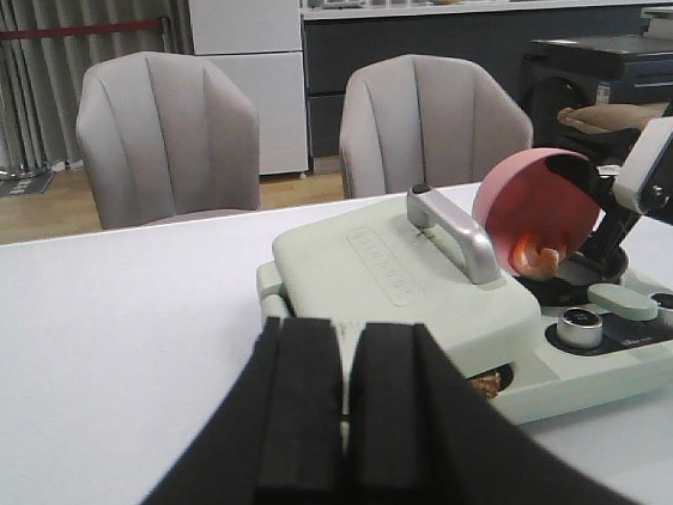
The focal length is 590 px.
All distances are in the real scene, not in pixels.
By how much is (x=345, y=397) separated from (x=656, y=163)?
0.358 metres

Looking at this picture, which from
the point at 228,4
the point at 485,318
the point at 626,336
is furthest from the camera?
the point at 228,4

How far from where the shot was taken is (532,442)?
73mm

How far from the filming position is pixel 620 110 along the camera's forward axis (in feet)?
5.814

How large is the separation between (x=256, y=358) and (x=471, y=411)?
1.43 inches

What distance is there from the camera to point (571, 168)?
48.6 centimetres

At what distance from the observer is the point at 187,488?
6.6 cm

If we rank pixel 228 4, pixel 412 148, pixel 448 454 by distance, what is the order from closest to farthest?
pixel 448 454
pixel 412 148
pixel 228 4

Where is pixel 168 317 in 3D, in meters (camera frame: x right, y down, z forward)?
(-0.184, 0.071, 0.652)

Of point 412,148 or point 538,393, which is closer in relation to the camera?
point 538,393

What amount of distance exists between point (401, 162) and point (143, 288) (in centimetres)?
88.3

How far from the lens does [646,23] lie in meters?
2.684

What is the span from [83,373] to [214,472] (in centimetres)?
55.2

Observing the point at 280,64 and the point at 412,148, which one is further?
the point at 280,64

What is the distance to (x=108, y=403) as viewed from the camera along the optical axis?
0.526 meters

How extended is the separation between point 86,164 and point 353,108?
70.6 cm

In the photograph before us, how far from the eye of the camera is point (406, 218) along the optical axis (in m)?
0.560

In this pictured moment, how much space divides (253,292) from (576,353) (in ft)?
1.217

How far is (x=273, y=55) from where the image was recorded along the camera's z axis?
3.189m

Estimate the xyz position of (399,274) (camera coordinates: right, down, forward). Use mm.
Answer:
(51, 18, 477)

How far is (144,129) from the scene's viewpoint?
1653mm

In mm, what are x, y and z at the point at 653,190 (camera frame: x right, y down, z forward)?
(216, -42, 397)

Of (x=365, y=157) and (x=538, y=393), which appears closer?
(x=538, y=393)
